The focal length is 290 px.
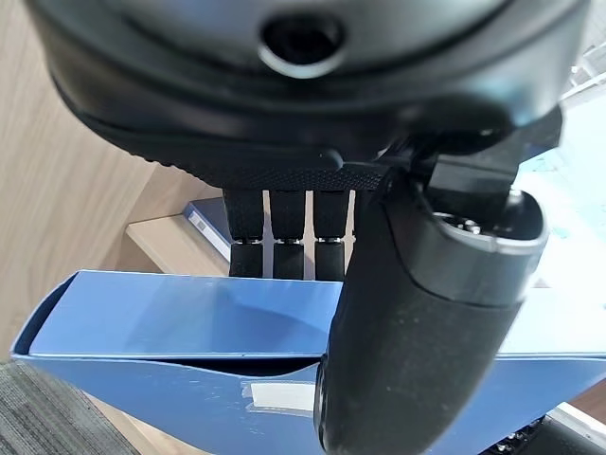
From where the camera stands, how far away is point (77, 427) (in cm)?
55.1

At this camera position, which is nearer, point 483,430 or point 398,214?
point 398,214

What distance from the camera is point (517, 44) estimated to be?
4.7cm

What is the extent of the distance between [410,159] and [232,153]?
39mm

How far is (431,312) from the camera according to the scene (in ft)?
0.210

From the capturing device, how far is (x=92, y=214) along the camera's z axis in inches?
14.32

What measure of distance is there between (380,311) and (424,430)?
0.045 metres

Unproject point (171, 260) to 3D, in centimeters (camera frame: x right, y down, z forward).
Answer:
(-20.5, 3.1, 40.9)

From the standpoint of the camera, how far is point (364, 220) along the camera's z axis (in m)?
0.067

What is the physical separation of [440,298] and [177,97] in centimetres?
6.7

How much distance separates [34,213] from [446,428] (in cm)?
48.7

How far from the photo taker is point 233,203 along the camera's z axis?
13.4 centimetres

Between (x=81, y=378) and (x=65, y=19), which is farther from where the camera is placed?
(x=81, y=378)

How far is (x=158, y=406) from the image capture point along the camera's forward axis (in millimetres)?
111

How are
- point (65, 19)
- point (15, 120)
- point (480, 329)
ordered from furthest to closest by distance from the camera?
point (15, 120) → point (480, 329) → point (65, 19)

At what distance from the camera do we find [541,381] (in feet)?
0.460

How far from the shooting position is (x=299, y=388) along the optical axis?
110 mm

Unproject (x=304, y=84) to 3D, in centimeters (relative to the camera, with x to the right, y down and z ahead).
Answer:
(-0.2, -2.7, 5.1)

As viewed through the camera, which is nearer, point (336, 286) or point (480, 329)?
point (480, 329)

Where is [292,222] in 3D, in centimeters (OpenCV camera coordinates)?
(-1.2, -0.8, 14.9)

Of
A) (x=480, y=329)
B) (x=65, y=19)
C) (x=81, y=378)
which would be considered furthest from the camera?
(x=81, y=378)

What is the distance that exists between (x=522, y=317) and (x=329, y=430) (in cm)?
9.9

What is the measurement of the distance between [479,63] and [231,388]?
118 mm
